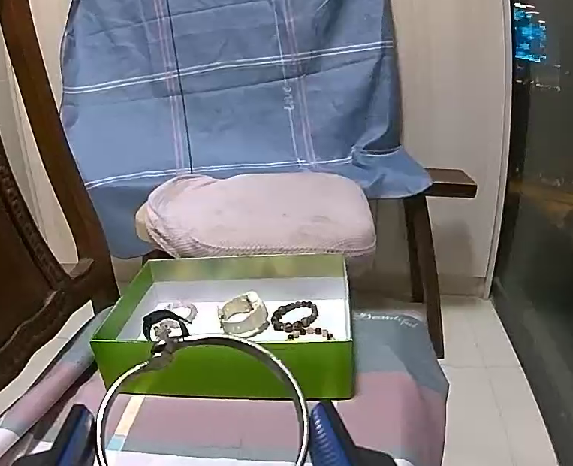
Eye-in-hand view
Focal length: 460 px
- Compared with the surface at (72, 102), is the surface at (5, 35) farther from the camera? Return a boolean.
- False
- Looking at this photo, what's the depth of the surface at (502, 123) in cm? Answer in a sentence.
- The range from the camera to the surface at (502, 123) is 124.0 centimetres.
- Find the depth of the surface at (456, 327). In cm, please. Answer in a sentence.
- The camera sees the surface at (456, 327) at a depth of 131.4 centimetres.
- Distance of the surface at (443, 241) from the lens in cm? Answer in a sentence.
- In camera coordinates, the surface at (443, 241) has a depth of 139.8 centimetres.
- quick q: the surface at (67, 18) farther from cam than the surface at (170, 232)? Return a boolean.
- True
- What's the as-the-crow-flies distance from the surface at (456, 327) to the surface at (502, 123) in cm? Answer in a sentence.
- From the surface at (456, 327) to the surface at (502, 123) it is 61.8 centimetres.
